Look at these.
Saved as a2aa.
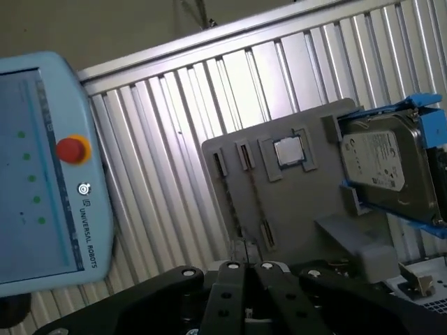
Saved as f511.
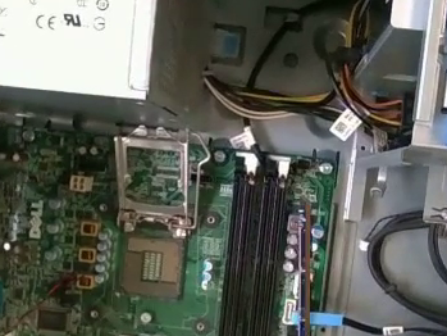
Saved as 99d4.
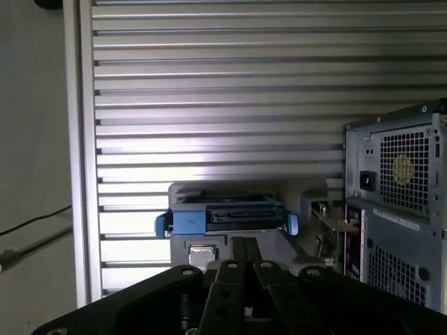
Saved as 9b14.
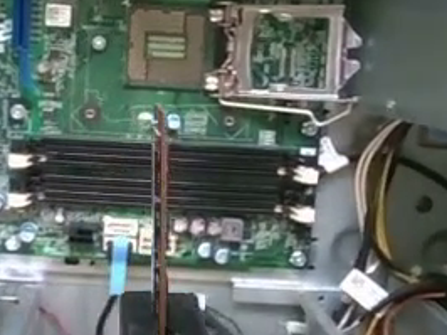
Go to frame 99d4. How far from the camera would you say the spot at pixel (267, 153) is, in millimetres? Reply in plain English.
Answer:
Looking through the camera, the spot at pixel (267, 153) is about 376 mm away.
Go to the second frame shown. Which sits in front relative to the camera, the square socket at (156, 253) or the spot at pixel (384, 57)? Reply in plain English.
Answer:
Of the square socket at (156, 253) and the spot at pixel (384, 57), the camera is closer to the spot at pixel (384, 57).
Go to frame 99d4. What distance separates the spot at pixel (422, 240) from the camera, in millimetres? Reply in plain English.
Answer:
The spot at pixel (422, 240) sits 232 mm from the camera.
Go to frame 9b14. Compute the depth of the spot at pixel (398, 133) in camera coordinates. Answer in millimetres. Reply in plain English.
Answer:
From where the picture was taken, the spot at pixel (398, 133) is about 365 mm away.
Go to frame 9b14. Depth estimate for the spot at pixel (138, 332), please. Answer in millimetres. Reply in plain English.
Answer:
The camera depth at the spot at pixel (138, 332) is 143 mm.
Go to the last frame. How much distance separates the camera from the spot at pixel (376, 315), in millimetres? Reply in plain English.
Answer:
The camera's distance to the spot at pixel (376, 315) comes out to 359 mm.
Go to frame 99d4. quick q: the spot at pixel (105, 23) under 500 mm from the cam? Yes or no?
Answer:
Yes
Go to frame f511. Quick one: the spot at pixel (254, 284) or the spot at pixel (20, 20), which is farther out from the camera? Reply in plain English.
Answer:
As for the spot at pixel (20, 20) and the spot at pixel (254, 284), the farther away is the spot at pixel (254, 284).
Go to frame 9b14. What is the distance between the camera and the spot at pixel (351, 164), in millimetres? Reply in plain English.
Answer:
From where the picture was taken, the spot at pixel (351, 164) is about 383 mm away.
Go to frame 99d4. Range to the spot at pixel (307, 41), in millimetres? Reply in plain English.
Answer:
In camera coordinates, the spot at pixel (307, 41) has a depth of 368 mm.
